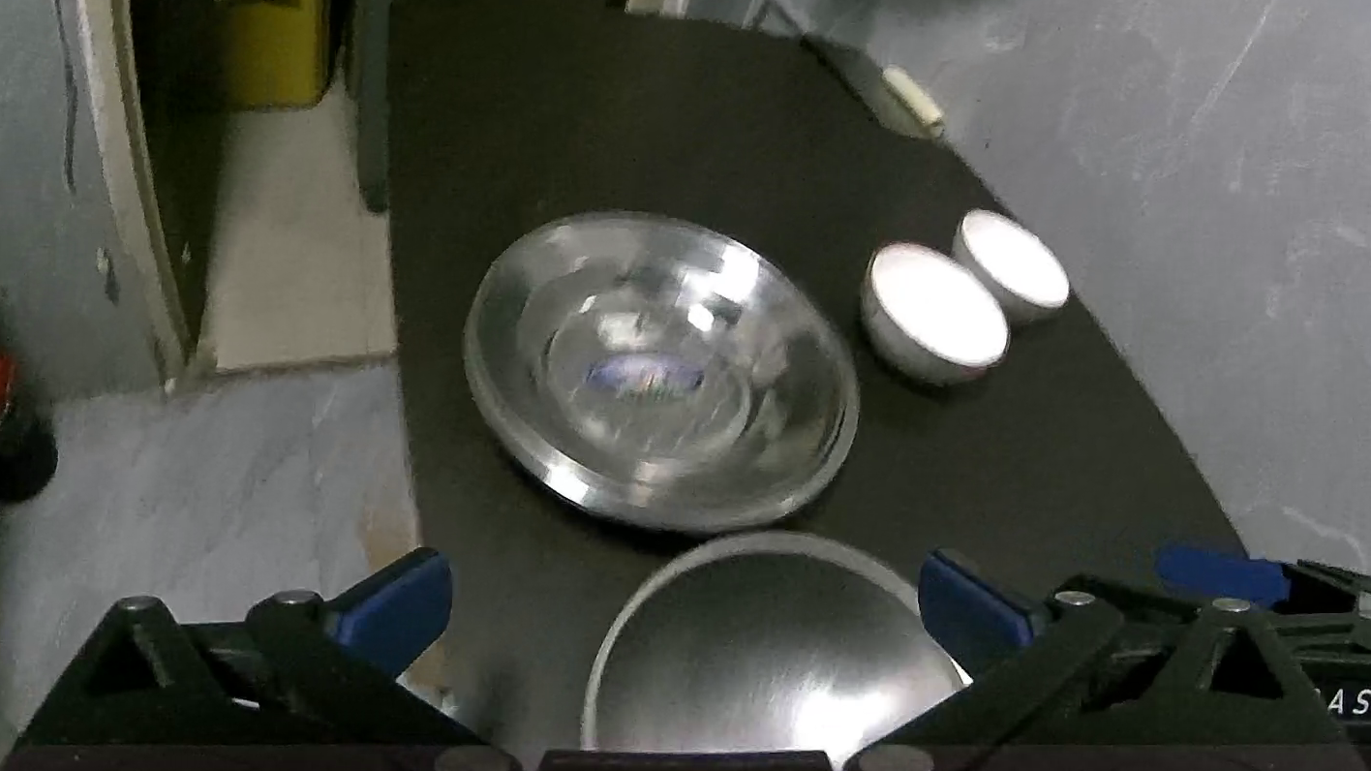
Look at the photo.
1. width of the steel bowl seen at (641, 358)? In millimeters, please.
Best guess: 160 millimeters.
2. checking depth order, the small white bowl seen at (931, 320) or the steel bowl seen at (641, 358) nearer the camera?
The closer one is the steel bowl.
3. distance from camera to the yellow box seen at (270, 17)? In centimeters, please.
The depth is 130.6 centimeters.
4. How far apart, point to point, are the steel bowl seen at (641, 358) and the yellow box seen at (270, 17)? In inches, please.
Roughly 62.7 inches.
